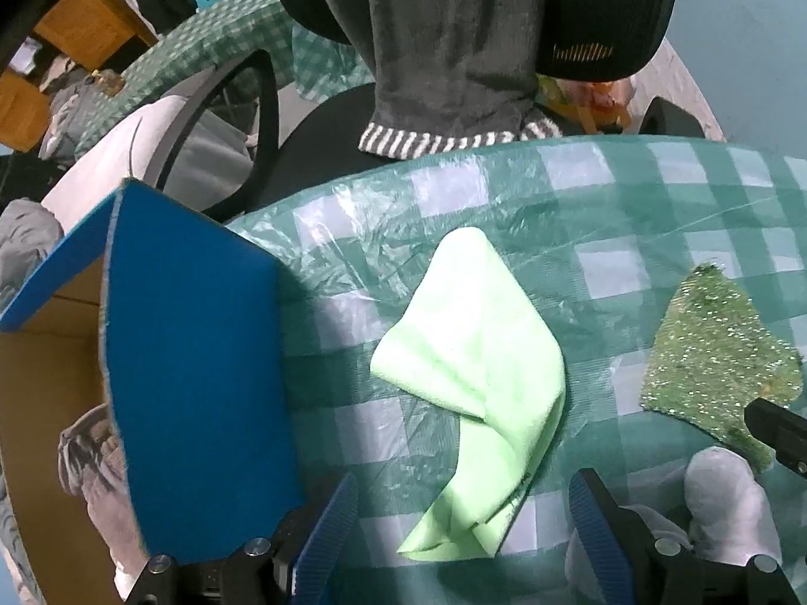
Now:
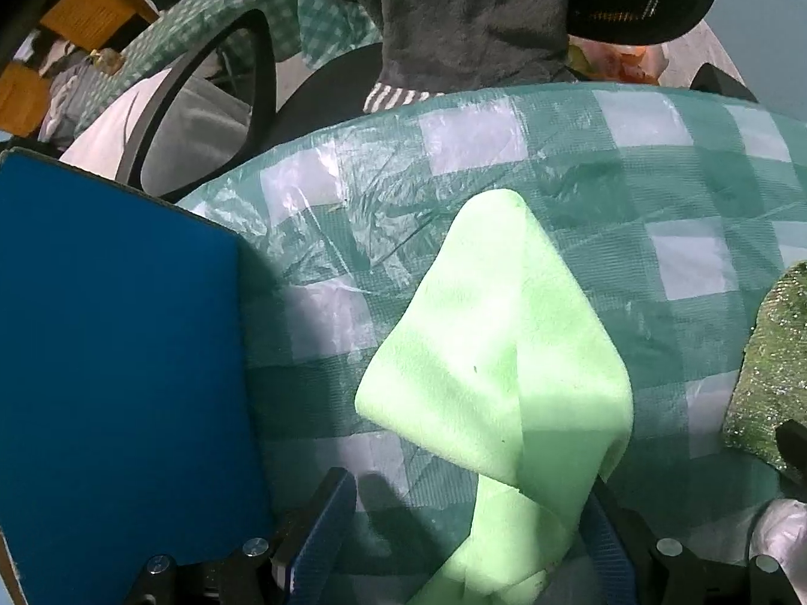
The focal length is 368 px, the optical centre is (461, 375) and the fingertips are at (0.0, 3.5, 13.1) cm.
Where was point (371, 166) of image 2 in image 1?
[377, 210]
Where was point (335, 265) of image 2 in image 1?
[354, 282]
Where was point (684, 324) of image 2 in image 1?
[605, 315]
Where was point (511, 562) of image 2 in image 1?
[483, 491]
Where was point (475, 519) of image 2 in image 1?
[457, 462]
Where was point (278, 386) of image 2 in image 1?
[308, 370]
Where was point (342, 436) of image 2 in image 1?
[358, 403]
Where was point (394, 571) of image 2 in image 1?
[395, 511]
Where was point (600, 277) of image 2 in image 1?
[540, 285]
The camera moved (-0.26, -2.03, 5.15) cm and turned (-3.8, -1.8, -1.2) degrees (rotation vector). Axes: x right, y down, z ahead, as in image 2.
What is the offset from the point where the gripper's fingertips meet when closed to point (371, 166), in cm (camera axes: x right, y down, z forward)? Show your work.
In image 1: (377, 210)
Lens distortion: too large to triangulate
Estimated depth ≈ 11.7 cm
Right of the camera ≈ -3.3 cm
Down from the camera ≈ -7.7 cm
Offset = (right, down, depth) - fingertips = (-3.3, -7.7, 11.7) - (0.0, 3.5, 13.1) = (-3.3, -11.2, -1.4) cm
If I closed now, would that point be between the fingertips? no
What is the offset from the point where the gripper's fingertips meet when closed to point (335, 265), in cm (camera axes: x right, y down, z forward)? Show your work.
In image 1: (354, 282)
Lens distortion: small
Without the rotation = (354, 282) rotated by (3.8, 1.8, 1.2) degrees = (367, 254)
Parallax in x = 367 - 335 = 32 px
Pixels from centre = 367 - 461 = -94 px
Depth = (focal length * move right - pixels from centre * move ahead) / parallax = (368 * (-0.26) - (-94) * 5.15) / 32 = (-95.68 - (-484.1)) / 32 = 388.42 / 32 = 12.1 cm
Right of the camera ≈ -4.5 cm
Down from the camera ≈ -3.9 cm
Offset = (right, down, depth) - fingertips = (-4.5, -3.9, 12.1) - (0.0, 3.5, 13.1) = (-4.5, -7.4, -1.0) cm
If I closed now, would that point be between the fingertips? no
